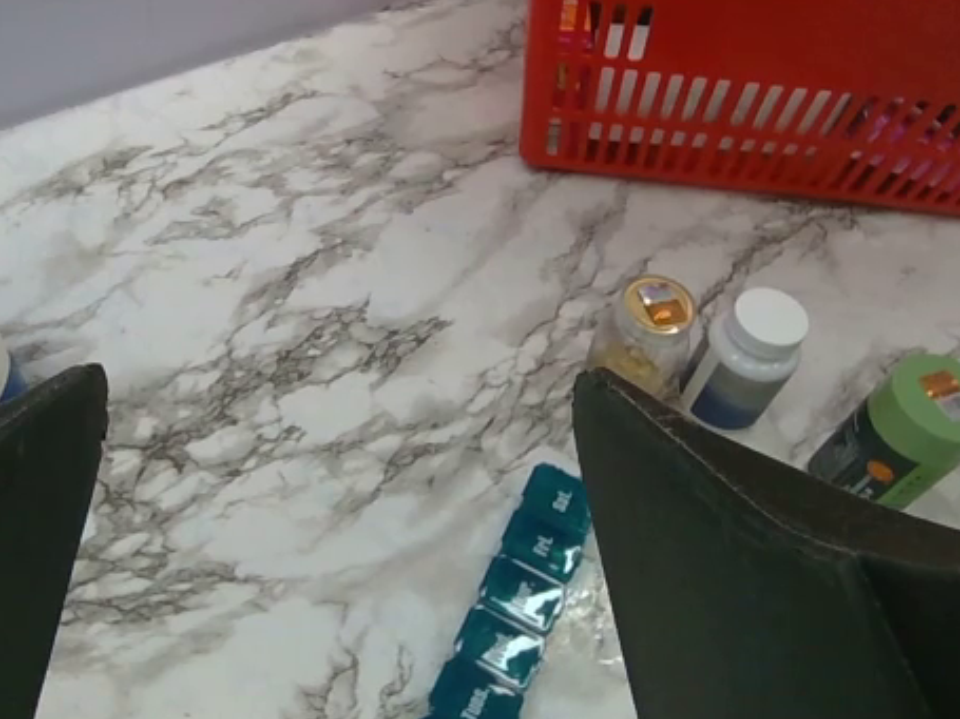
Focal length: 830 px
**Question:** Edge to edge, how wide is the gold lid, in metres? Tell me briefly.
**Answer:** Best guess: 0.04 m.

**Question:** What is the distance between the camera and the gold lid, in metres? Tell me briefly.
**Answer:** Depth: 0.43 m.

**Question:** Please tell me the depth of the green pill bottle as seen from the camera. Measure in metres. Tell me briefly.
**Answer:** About 0.38 m from the camera.

